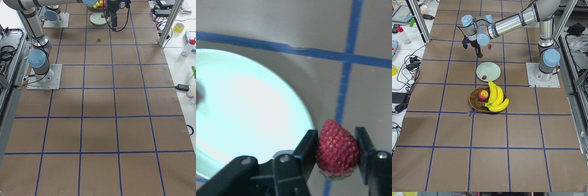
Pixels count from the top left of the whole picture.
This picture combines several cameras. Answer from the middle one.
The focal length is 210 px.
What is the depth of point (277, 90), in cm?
23.3
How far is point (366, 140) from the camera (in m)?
0.132
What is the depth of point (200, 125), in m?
0.258
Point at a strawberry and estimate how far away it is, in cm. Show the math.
Pixel: (336, 149)
Edge pixels: (333, 179), (341, 126)
Span in pixels = sqrt((341 - 333)**2 + (179 - 126)**2) = 54 px
True span ~ 3.3 cm
Depth = focal length * true span / span in pixels = 210 * 3.3 / 54 = 12.8 cm
